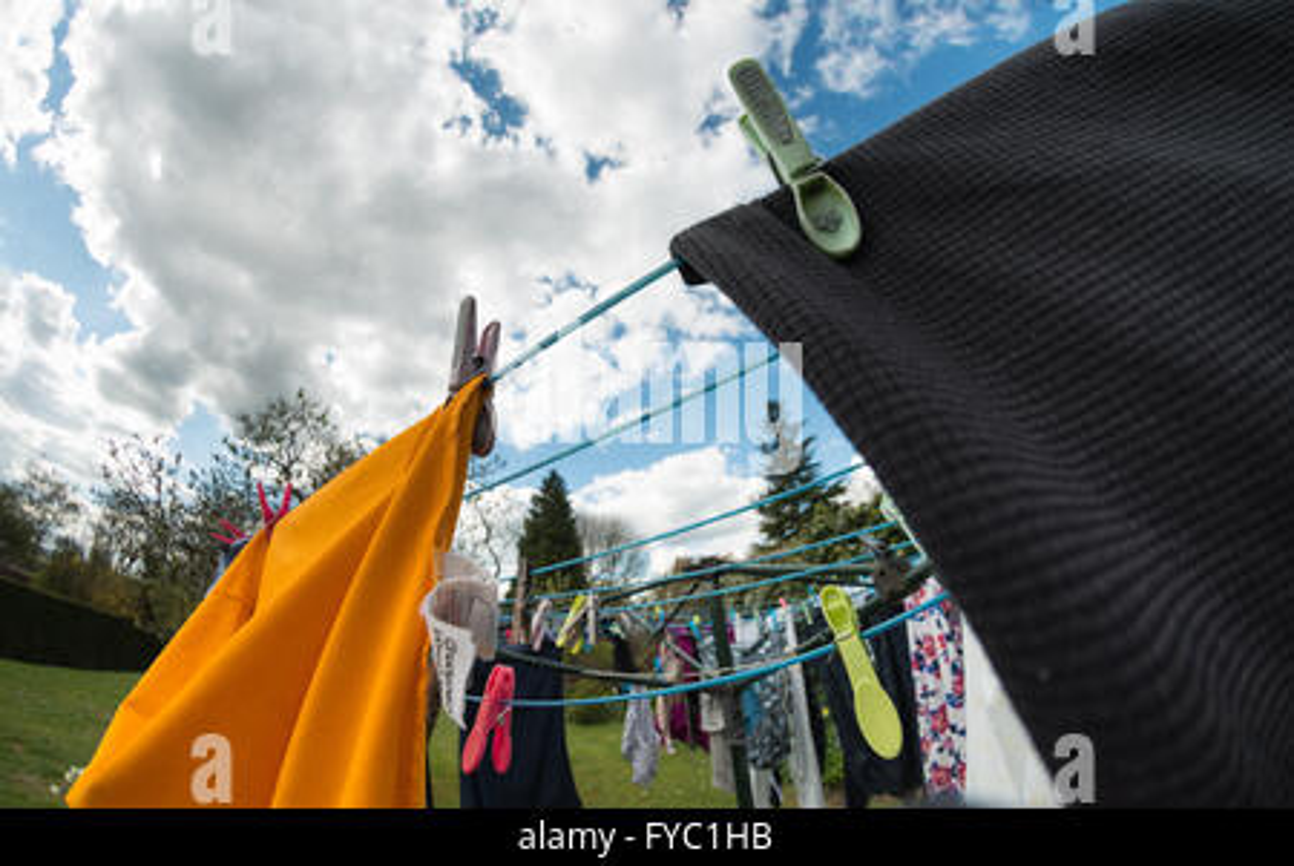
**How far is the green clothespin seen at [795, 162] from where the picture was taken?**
227 millimetres

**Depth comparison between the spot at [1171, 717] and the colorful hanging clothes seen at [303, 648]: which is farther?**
the colorful hanging clothes seen at [303, 648]

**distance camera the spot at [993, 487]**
156 millimetres

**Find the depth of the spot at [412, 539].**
371 millimetres

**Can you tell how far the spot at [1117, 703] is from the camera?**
146 millimetres

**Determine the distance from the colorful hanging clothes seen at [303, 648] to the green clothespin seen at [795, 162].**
344 millimetres

